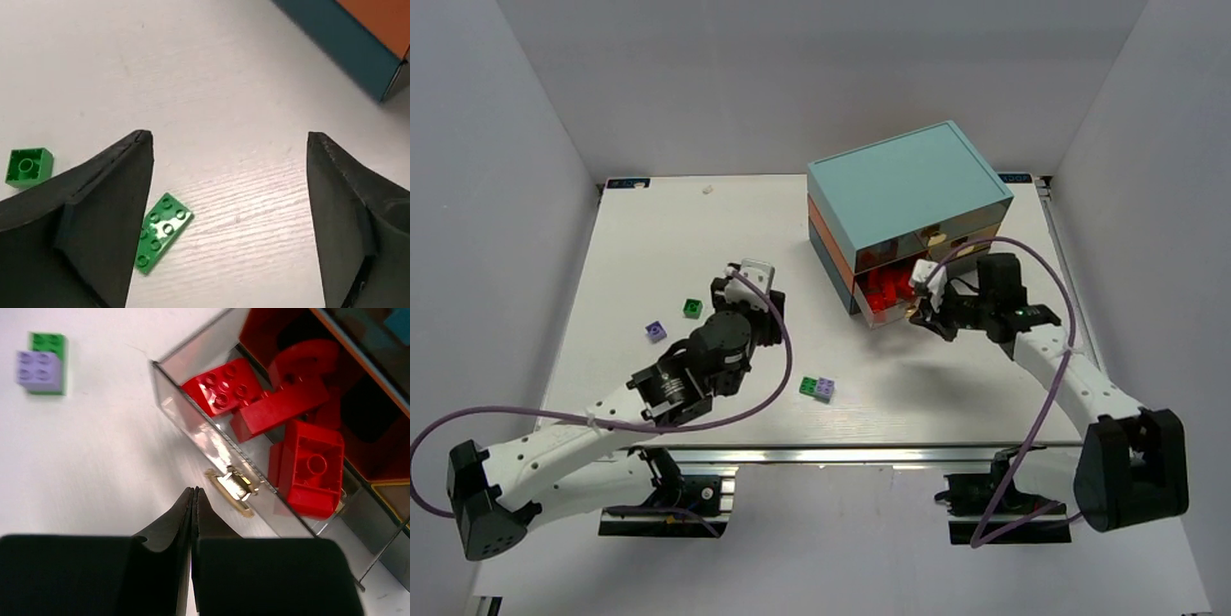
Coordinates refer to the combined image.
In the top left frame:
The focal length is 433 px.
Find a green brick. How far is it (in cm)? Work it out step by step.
Pixel: (30, 166)
Endpoints: (7, 169), (52, 169)
Size in the image = 52 − 7 = 45 px
Real size ≈ 3.9 cm
Depth = focal length × real size ÷ size in the image = 433 × 3.9 ÷ 45 = 37.5 cm
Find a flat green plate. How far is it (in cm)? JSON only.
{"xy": [162, 232], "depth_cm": 37.3}
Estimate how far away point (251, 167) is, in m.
0.40
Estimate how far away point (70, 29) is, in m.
0.49
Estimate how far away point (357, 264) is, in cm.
8.2
